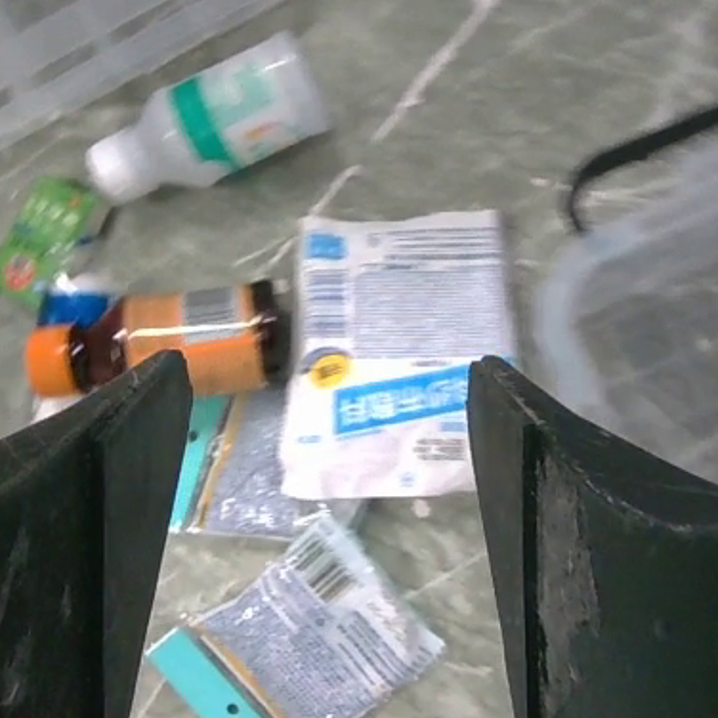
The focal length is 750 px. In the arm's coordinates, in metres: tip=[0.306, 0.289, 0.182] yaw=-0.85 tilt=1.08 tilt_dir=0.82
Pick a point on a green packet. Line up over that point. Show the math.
Green packet: pixel (63, 214)
Going straight down, the gripper lands at: (420, 391)
Gap right in the picture ≈ -0.159 m
Gap up in the picture ≈ 0.080 m
Picture right, in the arm's axes = (cos(yaw), sin(yaw)) = (cos(-0.85), sin(-0.85)) = (0.660, -0.751)
Picture up, in the arm's axes = (-sin(yaw), cos(yaw)) = (0.751, 0.660)
Move = gap right × picture right + gap up × picture up = -0.159 × (0.660, -0.751) + 0.080 × (0.751, 0.660) = (-0.045, 0.172) m
New position = tip + move = (0.306, 0.289) + (-0.045, 0.172) = (0.261, 0.461) m
Length of the move = √((-0.045)² + 0.172²) = 0.178 m
Already lined up (within 0.02 m)? 0.178 ≥ 0.02, so no
